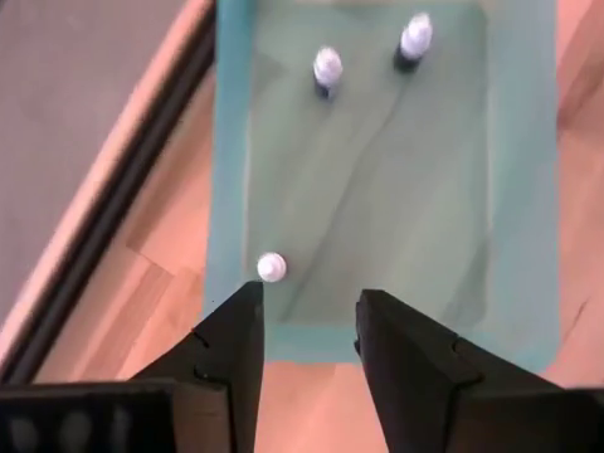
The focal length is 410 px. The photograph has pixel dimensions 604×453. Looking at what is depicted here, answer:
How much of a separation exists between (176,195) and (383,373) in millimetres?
241

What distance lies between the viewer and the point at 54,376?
28.9 cm

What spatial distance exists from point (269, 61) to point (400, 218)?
0.148 metres

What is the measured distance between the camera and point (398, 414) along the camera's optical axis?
0.261 feet

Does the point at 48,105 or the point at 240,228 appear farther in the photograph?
the point at 48,105

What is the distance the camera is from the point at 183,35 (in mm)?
288

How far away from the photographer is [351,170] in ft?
0.954

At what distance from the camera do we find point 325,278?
0.939 feet

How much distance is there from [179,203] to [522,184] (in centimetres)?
24.1

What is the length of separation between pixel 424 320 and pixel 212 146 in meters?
0.243

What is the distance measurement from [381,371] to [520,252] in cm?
23.6

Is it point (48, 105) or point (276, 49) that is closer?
point (276, 49)

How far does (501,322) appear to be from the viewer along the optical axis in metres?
0.280

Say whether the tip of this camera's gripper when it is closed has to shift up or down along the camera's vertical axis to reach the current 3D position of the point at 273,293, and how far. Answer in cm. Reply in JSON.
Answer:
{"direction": "down", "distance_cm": 2.7}

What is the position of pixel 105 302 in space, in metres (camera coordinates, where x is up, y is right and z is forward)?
(-0.056, -0.146, 0.291)

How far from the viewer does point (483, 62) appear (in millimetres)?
293

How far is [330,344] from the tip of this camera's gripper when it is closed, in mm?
185

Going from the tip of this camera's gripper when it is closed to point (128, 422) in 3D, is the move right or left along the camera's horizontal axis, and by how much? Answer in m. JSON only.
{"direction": "left", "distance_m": 0.019}

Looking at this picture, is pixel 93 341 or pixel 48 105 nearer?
pixel 93 341

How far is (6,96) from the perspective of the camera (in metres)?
1.155

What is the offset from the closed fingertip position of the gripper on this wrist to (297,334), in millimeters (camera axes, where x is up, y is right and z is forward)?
(-55, -7, 175)

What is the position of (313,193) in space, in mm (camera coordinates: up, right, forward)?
(24, 8, 291)

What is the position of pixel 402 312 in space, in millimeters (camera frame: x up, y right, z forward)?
(-18, 21, 88)

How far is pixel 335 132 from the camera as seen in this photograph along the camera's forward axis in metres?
0.293

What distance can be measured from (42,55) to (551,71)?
1.343 m
